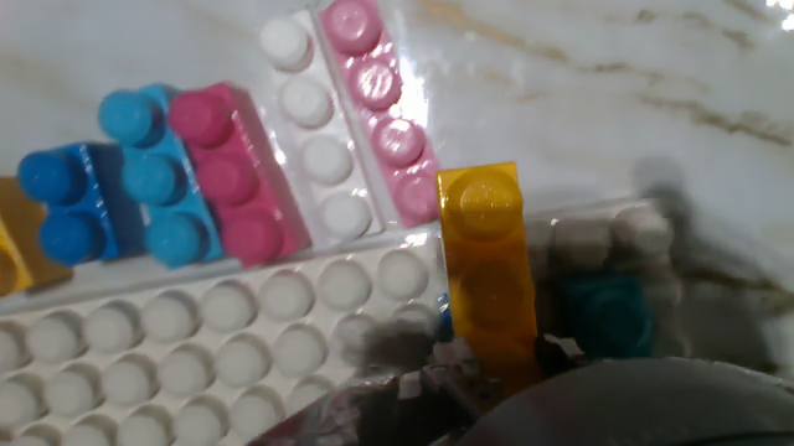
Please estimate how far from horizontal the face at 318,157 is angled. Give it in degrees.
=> 8
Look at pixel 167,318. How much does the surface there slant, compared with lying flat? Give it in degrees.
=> 11
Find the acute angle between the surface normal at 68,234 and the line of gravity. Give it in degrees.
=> 12
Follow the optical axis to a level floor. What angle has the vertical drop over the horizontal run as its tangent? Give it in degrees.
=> 83
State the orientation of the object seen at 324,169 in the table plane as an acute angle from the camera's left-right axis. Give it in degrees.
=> 71
